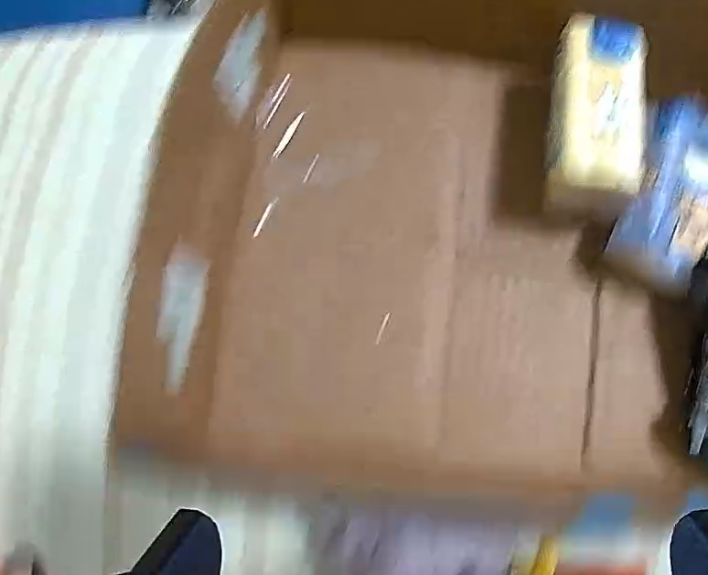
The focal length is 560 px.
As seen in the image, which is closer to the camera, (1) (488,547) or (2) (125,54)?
(1) (488,547)

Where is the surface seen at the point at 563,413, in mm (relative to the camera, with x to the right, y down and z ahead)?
(104, 63, 263)

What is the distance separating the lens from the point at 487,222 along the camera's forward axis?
10.87 inches

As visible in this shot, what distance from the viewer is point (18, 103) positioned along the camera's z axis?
31.1 cm

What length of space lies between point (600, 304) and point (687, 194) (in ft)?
0.252

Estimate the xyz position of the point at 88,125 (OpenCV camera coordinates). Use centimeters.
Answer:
(-16.4, -9.9, 30.6)

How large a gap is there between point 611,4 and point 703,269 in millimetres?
145

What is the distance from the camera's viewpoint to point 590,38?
24.1 centimetres

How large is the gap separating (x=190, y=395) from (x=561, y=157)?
19.5 cm

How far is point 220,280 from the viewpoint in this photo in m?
0.264

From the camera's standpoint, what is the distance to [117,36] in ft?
1.061

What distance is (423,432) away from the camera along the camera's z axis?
262 mm

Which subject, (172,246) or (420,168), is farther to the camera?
(420,168)

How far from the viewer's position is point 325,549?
258mm

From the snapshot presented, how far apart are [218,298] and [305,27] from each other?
153 millimetres

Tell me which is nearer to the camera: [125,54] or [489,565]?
[489,565]

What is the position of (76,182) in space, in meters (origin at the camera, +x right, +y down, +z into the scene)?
(-0.164, -0.063, 0.298)

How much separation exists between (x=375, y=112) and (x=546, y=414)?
179 mm

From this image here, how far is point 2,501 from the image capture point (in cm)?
25.8

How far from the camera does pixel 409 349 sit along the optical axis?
10.60 inches

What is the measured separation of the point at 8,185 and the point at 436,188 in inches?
10.22
